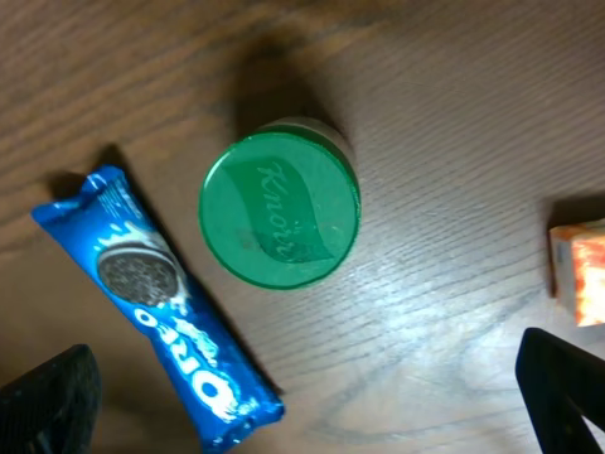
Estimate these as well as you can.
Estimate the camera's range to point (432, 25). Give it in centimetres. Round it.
21 centimetres.

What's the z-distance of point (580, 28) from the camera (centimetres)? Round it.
21 centimetres.

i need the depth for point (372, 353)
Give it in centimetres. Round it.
28 centimetres.

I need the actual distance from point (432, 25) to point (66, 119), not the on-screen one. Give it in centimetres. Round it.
22 centimetres.

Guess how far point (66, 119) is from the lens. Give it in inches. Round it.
10 inches.

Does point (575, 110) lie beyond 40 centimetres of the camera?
No.

